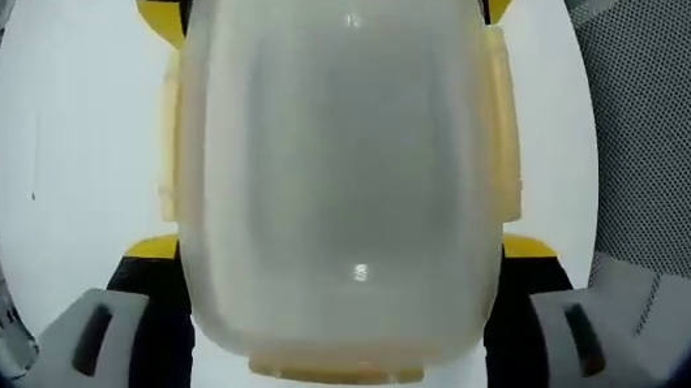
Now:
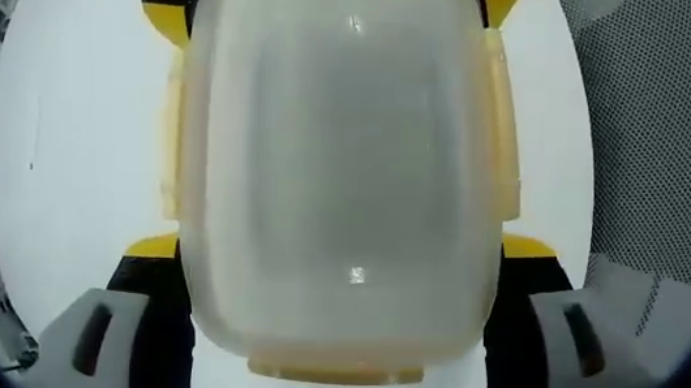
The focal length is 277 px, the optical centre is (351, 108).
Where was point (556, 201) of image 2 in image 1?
[560, 239]
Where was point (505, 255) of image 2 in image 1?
on the gripper
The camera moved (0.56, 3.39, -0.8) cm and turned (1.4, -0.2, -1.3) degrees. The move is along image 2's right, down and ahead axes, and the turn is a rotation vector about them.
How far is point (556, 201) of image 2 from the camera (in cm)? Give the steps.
Same point in image 1: (560, 239)
Lens distortion: too large to triangulate
Estimated depth ≈ 13.4 cm
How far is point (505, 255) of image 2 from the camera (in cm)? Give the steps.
Same point in image 1: it moves with the camera, so can't triangulate
Estimated depth ≈ 7.5 cm
